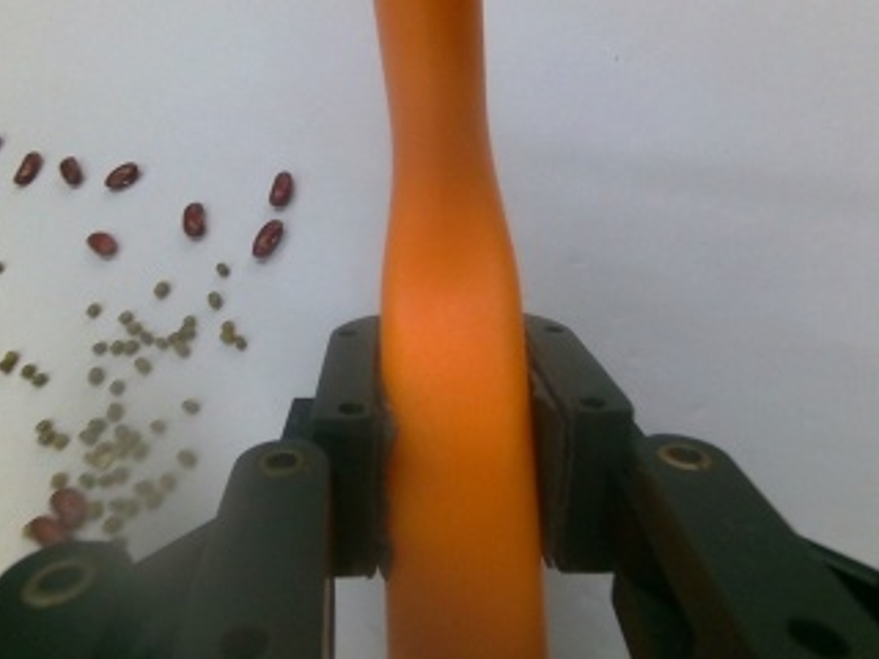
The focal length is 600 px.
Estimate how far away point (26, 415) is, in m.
0.204
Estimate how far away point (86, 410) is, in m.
0.201
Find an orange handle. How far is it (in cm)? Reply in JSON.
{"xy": [462, 597], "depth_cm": 7.2}
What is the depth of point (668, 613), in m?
0.061
